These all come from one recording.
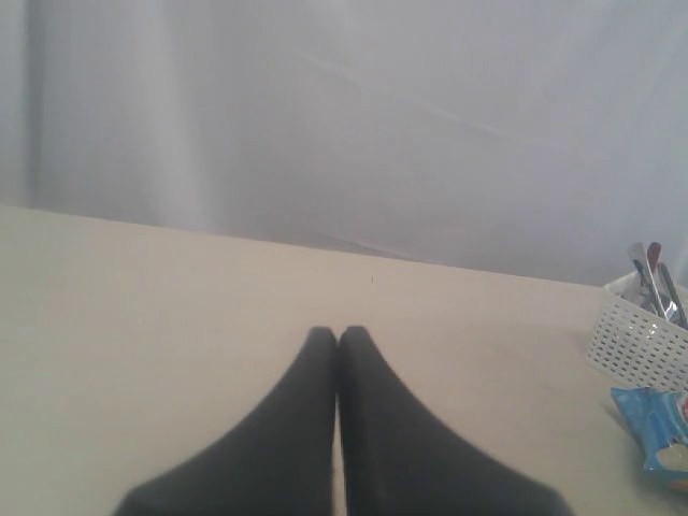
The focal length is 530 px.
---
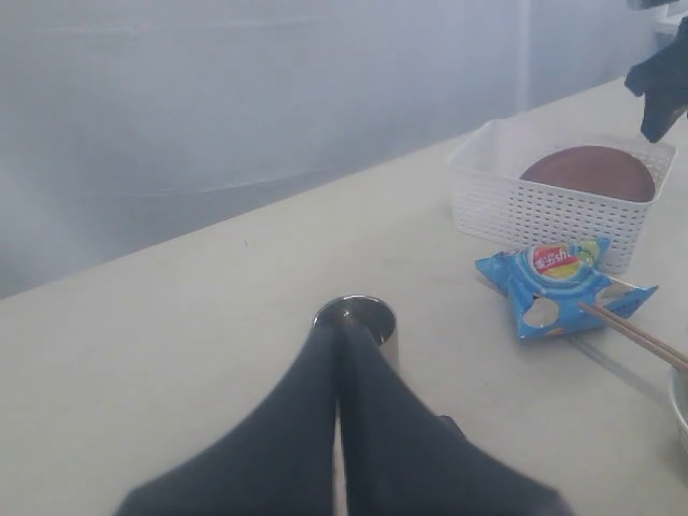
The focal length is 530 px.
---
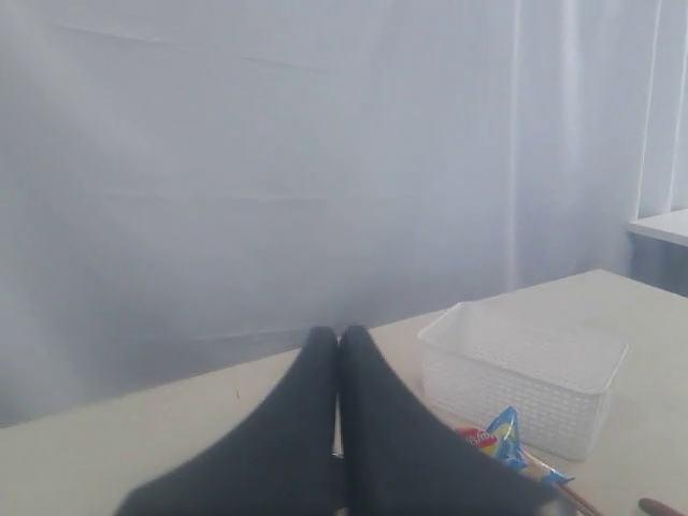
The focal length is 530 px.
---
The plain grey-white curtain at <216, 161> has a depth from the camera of 848 millimetres.
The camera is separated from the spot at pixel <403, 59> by 976 millimetres.
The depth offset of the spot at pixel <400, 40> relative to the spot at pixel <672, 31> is -393 millimetres.
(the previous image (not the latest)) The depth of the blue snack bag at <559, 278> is 447 millimetres.
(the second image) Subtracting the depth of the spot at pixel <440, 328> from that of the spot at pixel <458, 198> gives 91 millimetres.
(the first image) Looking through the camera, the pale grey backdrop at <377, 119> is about 853 millimetres away.
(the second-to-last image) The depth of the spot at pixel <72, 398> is 483 millimetres.
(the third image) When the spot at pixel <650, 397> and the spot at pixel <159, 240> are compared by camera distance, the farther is the spot at pixel <159, 240>.
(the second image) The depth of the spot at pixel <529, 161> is 687 millimetres.
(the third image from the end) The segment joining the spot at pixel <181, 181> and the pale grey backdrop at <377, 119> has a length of 326 millimetres.
